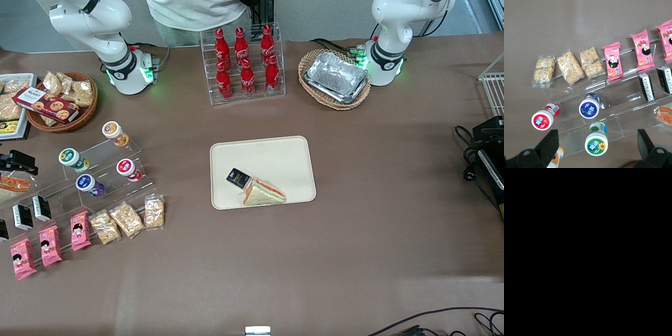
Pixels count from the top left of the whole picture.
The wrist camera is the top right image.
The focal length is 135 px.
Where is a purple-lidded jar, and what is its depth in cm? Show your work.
Pixel: (589, 106)
Edges: (581, 101), (599, 110)
Apparent size = √((599 - 581)² + (110 - 101)²) = 20 px
Physical size ≈ 5.3 cm
Depth = focal length × physical size / apparent size = 135 × 5.3 / 20 = 35.8 cm
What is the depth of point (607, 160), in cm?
58.4
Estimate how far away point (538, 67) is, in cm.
47.7
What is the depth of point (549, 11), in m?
0.474
